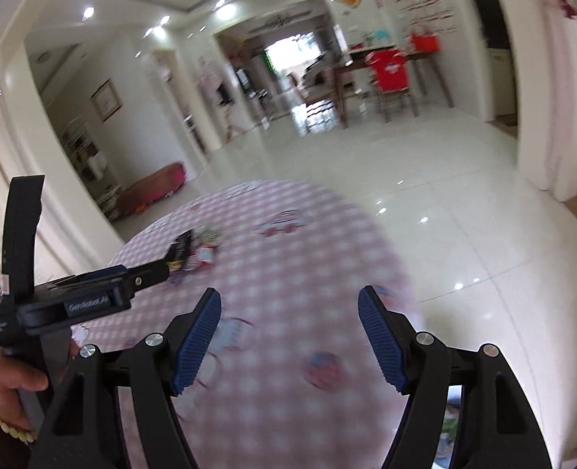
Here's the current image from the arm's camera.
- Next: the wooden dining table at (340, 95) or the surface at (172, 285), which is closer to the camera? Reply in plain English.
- Between the wooden dining table at (340, 95) and the surface at (172, 285), the one more in the foreground is the surface at (172, 285).
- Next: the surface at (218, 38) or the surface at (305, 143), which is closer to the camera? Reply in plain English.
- Between the surface at (218, 38) and the surface at (305, 143), the one more in the foreground is the surface at (305, 143).
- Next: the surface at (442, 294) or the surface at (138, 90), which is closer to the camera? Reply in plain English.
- Between the surface at (442, 294) and the surface at (138, 90), the one more in the foreground is the surface at (442, 294).
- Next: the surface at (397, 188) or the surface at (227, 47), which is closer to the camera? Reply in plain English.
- Between the surface at (397, 188) and the surface at (227, 47), the one more in the foreground is the surface at (397, 188).
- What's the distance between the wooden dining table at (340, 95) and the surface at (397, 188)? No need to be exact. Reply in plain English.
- Taking depth into account, the wooden dining table at (340, 95) and the surface at (397, 188) are 5 feet apart.
